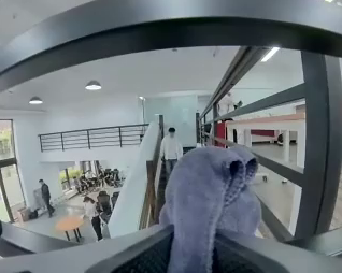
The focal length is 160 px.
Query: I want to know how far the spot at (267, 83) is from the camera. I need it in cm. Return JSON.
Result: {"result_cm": 553.3}
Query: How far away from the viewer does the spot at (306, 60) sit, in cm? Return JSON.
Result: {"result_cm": 24.0}
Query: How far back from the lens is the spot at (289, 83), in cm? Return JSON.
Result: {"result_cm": 521.2}
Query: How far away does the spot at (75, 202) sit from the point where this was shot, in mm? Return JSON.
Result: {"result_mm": 7824}
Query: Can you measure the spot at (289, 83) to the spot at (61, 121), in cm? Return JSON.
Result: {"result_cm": 1007.0}
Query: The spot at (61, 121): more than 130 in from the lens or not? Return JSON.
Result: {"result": true}
